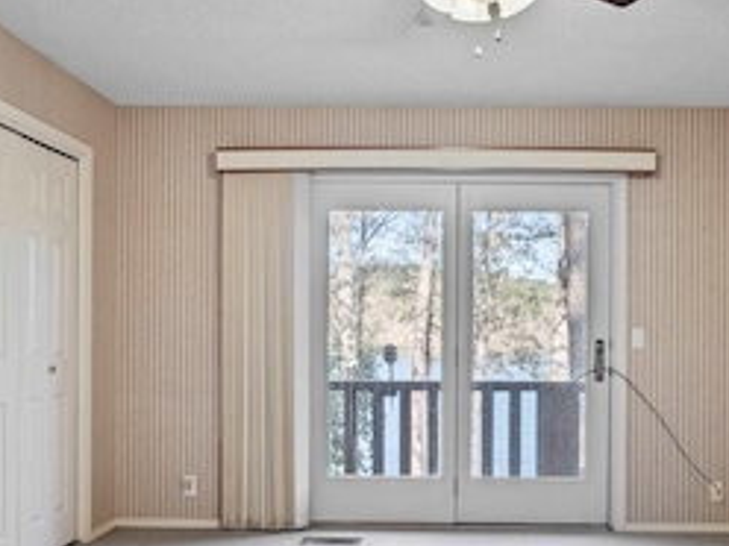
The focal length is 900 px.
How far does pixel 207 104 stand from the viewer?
540cm

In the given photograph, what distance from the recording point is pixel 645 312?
5.11 meters

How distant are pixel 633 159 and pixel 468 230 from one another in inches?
40.0

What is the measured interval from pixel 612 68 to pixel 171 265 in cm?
268

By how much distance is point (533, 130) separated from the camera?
5243mm

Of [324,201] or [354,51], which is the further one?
[324,201]

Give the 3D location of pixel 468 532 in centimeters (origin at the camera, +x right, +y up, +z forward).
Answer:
(60, -149, 500)

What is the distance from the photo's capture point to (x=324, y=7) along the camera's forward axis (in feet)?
12.4

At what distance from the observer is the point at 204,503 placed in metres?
5.25

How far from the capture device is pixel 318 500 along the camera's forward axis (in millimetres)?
5291

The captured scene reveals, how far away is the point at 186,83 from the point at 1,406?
1896 mm

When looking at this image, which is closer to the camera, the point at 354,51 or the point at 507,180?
the point at 354,51

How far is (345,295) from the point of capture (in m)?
5.37

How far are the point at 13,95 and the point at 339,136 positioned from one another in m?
1.76

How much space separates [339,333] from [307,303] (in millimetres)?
256

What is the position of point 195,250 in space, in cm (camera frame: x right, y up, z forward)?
(-96, 11, 538)

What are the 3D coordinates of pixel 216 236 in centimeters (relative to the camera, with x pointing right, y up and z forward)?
(-84, 20, 538)

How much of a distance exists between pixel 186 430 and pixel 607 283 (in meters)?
2.59

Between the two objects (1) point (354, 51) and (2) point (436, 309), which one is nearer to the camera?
(1) point (354, 51)

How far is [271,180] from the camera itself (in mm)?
5323

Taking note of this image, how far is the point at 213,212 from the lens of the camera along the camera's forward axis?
5.40m
